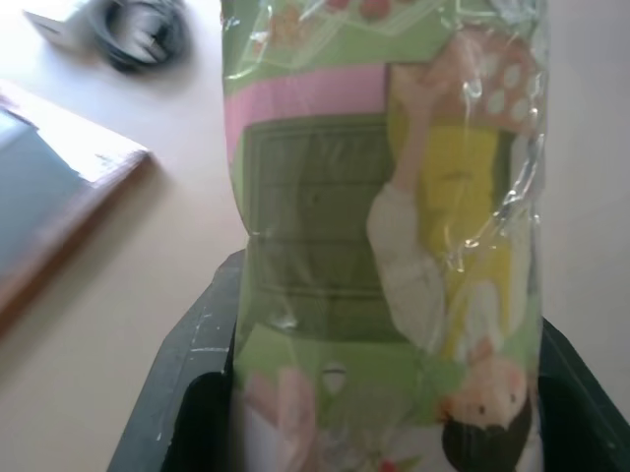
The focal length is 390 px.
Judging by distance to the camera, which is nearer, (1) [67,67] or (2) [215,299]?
(2) [215,299]

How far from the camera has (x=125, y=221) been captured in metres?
0.21

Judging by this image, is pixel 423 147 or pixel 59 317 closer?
pixel 423 147

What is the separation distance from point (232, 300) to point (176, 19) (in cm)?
28.2

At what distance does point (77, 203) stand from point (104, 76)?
0.394 ft

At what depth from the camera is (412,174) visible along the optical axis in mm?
63

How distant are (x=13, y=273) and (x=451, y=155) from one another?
0.21 m

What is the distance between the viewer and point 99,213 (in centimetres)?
20.7

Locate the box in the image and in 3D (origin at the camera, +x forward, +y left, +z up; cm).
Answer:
(394, 247), at (6.3, -1.3, -0.2)

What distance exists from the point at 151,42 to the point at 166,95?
0.05 metres

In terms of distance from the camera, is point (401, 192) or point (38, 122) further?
point (38, 122)

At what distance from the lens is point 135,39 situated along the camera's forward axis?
274 millimetres

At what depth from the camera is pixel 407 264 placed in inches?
2.46

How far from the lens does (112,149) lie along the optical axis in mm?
220

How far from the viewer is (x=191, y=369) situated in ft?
0.20

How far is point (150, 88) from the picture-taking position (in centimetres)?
26.1

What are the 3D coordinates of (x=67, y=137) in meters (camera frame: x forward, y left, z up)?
(0.231, 0.149, 0.061)

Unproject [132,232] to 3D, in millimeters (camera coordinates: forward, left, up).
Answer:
(205, 97, 3)
